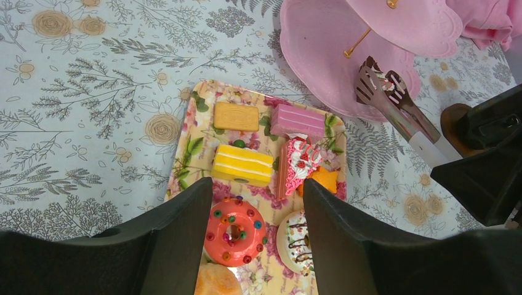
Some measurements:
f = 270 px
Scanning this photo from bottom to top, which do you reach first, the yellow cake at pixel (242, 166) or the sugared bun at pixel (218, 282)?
the sugared bun
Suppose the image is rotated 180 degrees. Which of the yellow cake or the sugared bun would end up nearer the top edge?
the sugared bun
